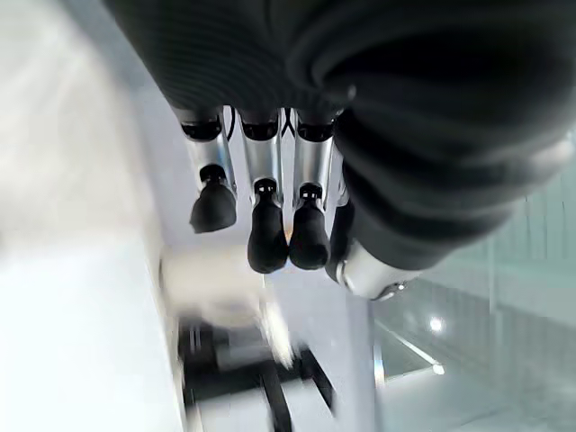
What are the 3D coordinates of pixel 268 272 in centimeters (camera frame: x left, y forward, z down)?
(1.3, 13.7, 1.9)

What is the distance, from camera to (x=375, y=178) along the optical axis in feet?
0.246

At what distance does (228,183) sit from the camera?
0.454 feet

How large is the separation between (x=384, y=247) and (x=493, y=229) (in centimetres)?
3.1

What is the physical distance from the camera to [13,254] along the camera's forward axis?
0.221 meters

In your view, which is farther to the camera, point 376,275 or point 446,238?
point 376,275

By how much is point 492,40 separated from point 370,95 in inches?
0.81

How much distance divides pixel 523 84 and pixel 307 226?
98 mm

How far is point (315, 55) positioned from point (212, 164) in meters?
0.087

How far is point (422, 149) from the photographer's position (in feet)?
0.200

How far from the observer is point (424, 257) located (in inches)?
3.73

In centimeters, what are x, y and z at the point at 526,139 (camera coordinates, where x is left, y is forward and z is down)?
(-4.2, 5.1, -1.7)

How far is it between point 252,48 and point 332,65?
1.8cm

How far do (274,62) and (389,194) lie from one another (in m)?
0.043

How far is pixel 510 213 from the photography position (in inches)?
2.81

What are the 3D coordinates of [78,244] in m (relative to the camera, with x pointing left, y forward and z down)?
(0.187, 0.245, 0.010)

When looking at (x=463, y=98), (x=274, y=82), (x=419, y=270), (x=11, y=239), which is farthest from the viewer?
(x=11, y=239)

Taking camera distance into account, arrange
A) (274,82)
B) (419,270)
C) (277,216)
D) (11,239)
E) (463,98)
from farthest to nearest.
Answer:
(11,239) → (277,216) → (419,270) → (274,82) → (463,98)

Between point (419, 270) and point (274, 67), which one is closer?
point (274, 67)

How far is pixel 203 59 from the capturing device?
6.6cm

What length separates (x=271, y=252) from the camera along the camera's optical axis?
0.443ft

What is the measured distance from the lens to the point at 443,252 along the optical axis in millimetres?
89

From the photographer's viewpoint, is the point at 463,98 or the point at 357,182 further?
the point at 357,182
